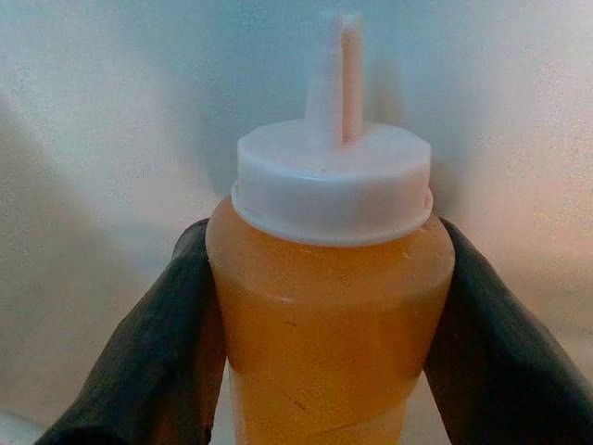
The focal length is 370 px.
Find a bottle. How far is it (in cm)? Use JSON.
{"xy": [332, 257], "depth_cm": 6.2}
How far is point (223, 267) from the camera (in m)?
0.065
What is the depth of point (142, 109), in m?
0.102
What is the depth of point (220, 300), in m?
0.068
